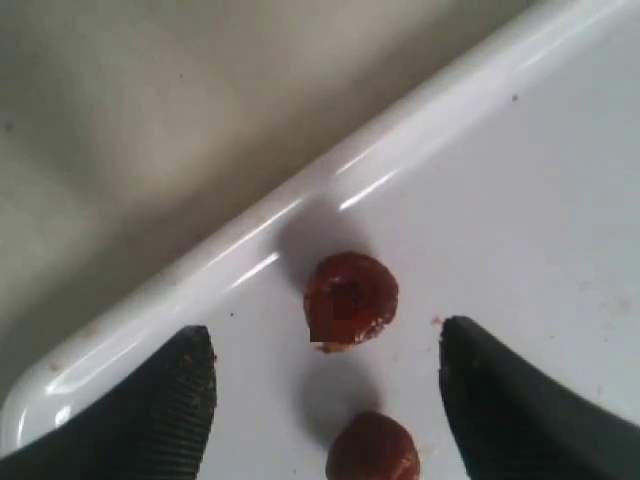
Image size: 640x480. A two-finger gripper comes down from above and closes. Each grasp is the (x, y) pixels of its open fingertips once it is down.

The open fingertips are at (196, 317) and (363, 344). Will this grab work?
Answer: No

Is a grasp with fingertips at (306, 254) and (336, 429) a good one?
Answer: No

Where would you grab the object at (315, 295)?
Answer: [[267, 327], [424, 254]]

